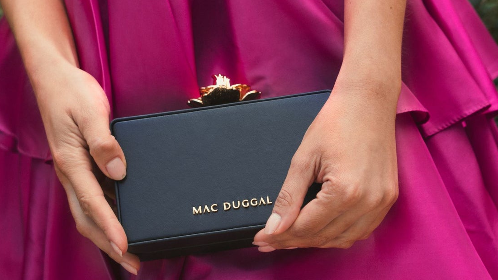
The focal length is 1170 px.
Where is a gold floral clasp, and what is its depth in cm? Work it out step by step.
Position in the image: (224, 92)
Edge pixels: (188, 100), (259, 91)
Size in the image = √((259 − 188)² + (100 − 91)²) = 72 px
True size ≈ 5.6 cm
Distance = focal length × true size / size in the image = 1170 × 5.6 / 72 = 91.0 cm
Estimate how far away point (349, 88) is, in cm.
88.9
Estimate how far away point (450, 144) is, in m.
1.00
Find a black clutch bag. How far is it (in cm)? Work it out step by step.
Position in the image: (209, 168)
Edge pixels: (124, 227), (328, 91)
Size in the image = √((328 − 124)² + (227 − 91)²) = 245 px
True size ≈ 18.7 cm
Distance = focal length × true size / size in the image = 1170 × 18.7 / 245 = 89.3 cm
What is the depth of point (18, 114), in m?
1.13
